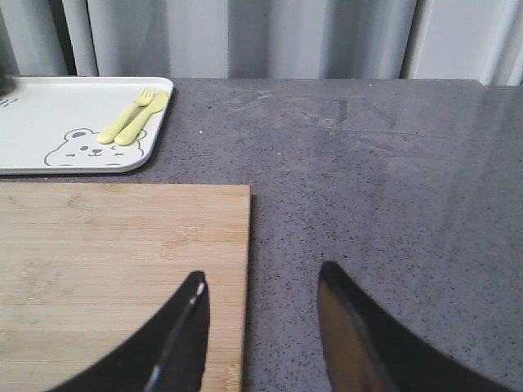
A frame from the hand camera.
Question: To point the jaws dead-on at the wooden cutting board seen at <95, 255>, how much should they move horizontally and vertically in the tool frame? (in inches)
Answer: Move 6 inches left and 4 inches down.

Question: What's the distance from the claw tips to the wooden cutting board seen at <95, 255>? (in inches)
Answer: It measures 11 inches.

